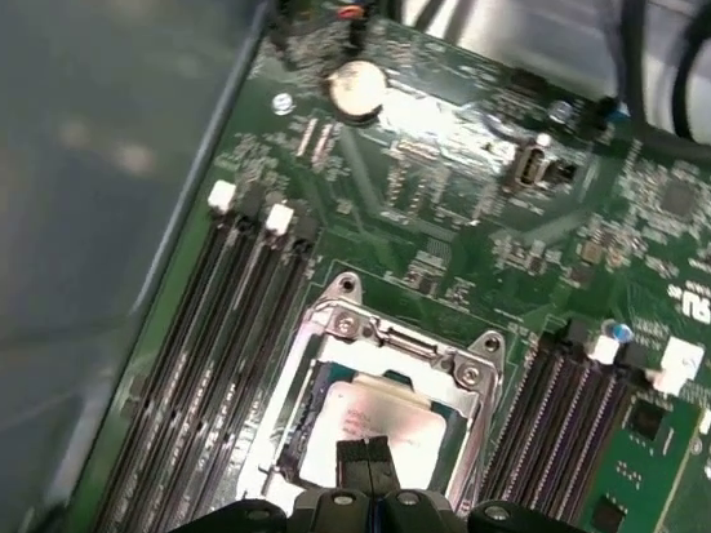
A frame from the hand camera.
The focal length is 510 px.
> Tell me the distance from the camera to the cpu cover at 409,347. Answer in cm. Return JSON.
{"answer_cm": 18.0}
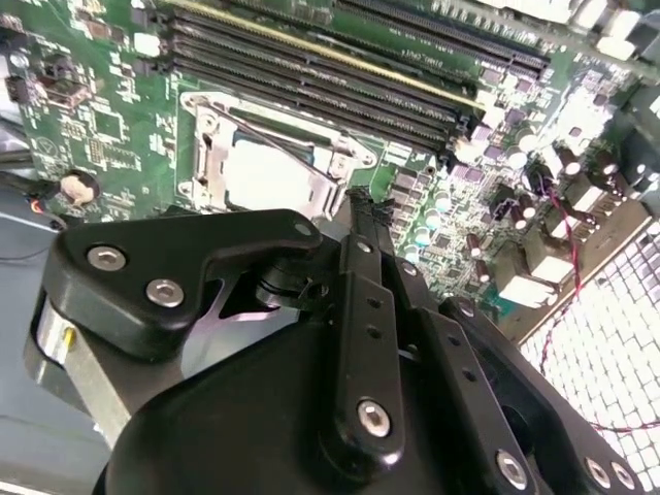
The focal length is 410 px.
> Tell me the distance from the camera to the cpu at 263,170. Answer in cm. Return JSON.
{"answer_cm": 21.5}
